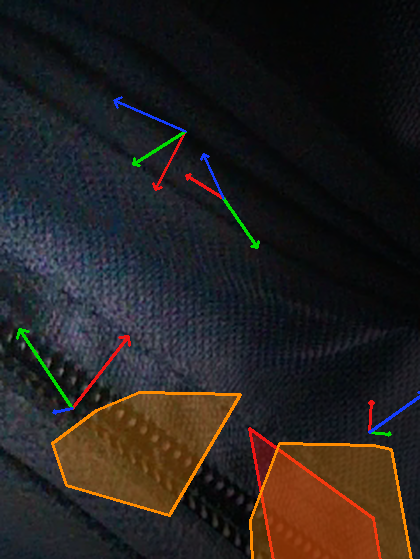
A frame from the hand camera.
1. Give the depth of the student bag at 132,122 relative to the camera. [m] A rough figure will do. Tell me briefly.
Depth: 0.09 m.
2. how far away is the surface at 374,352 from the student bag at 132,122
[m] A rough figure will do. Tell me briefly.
Estimated: 0.05 m.
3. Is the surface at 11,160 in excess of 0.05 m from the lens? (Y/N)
Y
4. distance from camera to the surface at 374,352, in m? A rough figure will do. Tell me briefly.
0.10 m or so.
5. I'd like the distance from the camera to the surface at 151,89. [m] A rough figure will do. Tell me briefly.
0.09 m, roughly.
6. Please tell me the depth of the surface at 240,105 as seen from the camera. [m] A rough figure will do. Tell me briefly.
Depth: 0.09 m.
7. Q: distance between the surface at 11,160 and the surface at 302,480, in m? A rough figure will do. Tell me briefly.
Estimated: 0.06 m.
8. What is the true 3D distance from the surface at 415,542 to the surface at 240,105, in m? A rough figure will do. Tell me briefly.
0.06 m
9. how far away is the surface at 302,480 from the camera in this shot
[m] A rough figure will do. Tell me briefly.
About 0.09 m from the camera.
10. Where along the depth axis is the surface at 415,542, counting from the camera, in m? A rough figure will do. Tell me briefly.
Approximately 0.10 m.
